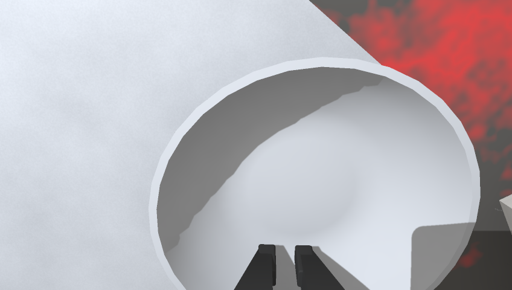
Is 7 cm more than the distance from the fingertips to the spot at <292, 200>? yes
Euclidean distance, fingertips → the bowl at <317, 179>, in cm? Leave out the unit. 4.0
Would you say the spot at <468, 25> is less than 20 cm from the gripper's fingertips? yes
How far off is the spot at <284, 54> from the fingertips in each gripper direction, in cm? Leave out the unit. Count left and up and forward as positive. [0.3, 9.3, 1.5]
